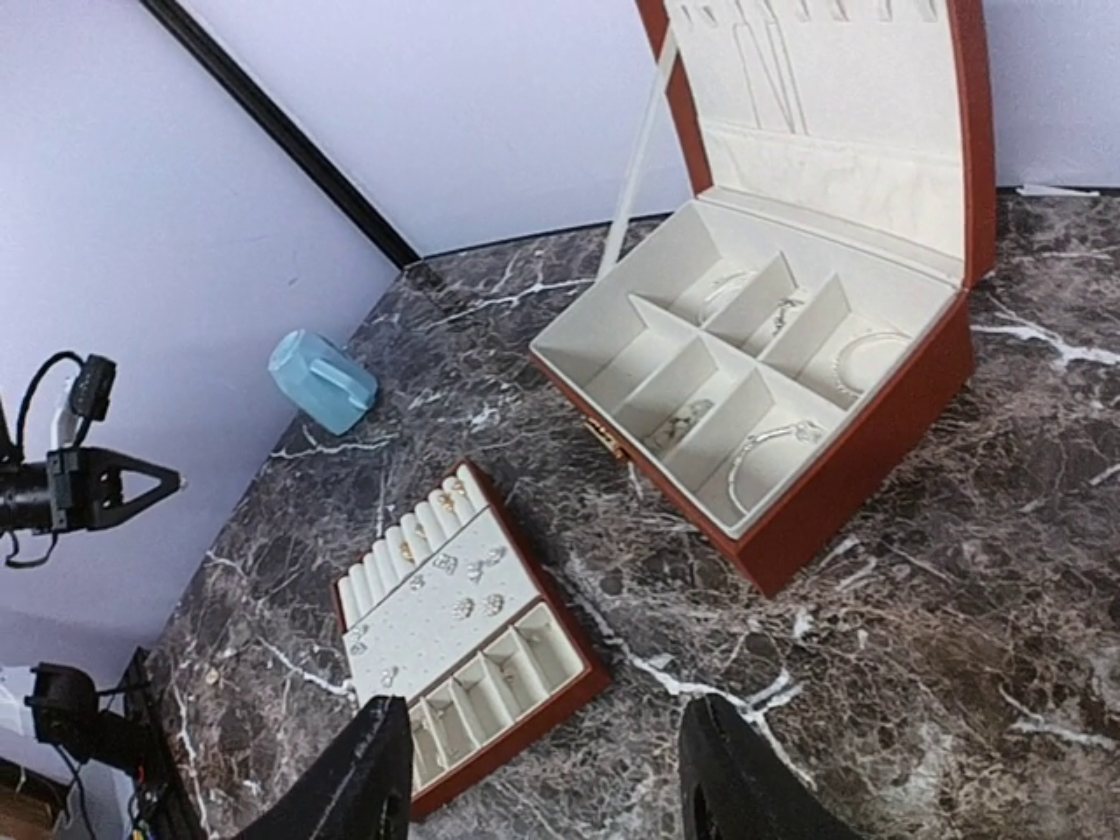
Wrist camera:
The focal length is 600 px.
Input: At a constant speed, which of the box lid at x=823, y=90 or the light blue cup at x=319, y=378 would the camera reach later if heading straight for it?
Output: the light blue cup
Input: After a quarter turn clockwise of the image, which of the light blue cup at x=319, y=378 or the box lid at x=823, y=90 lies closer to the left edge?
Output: the light blue cup
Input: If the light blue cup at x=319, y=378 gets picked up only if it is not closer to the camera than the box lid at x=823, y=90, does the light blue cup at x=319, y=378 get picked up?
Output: yes
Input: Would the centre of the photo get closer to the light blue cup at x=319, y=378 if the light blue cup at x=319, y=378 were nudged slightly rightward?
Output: yes
